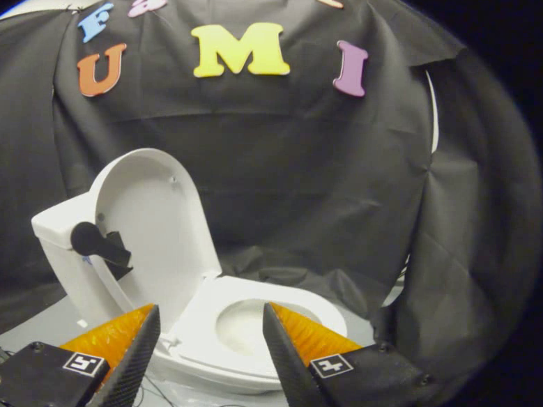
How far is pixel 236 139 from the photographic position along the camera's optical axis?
2.890 ft

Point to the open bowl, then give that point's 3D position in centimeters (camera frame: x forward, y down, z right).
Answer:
(242,325), at (51.4, 37.0, -6.0)

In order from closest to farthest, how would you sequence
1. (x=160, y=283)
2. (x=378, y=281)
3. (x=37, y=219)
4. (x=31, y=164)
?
(x=37, y=219) → (x=160, y=283) → (x=31, y=164) → (x=378, y=281)

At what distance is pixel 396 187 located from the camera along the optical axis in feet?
2.785

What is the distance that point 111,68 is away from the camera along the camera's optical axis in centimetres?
63.0

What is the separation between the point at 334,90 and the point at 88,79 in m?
1.096

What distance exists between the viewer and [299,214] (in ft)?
3.436

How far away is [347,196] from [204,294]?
2.471ft

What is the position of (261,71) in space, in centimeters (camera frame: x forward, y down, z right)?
(72.5, -58.5, 0.2)

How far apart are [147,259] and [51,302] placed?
0.923m

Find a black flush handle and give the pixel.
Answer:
(95,242)

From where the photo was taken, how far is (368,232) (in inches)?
38.54

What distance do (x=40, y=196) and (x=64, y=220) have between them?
856 millimetres

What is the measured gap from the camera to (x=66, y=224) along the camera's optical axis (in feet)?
0.663

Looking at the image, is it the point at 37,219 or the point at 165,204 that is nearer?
the point at 37,219

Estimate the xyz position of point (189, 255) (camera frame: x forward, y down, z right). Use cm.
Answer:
(57.1, 16.4, -22.2)

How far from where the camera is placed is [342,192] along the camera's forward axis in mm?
976

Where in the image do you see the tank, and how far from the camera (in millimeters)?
(64,244), 194 millimeters

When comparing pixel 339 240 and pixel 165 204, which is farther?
pixel 339 240

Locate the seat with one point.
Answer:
(201, 348)

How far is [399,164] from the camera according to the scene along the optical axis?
32.06 inches
